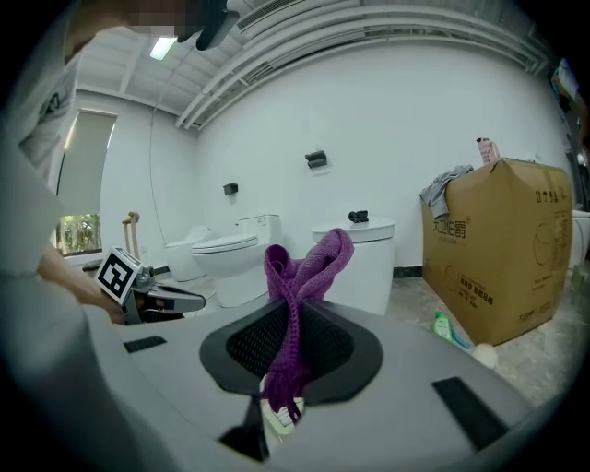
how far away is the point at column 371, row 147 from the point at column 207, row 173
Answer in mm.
About 2185mm, straight-line.

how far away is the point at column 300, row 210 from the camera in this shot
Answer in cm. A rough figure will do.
Looks like 127cm.

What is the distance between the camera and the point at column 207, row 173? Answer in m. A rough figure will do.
It's 1.85m away.

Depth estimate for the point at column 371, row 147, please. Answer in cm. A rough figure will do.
I'd estimate 94cm.

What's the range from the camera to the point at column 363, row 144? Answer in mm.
I'd estimate 957mm.

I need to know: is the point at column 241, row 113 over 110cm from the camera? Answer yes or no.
yes

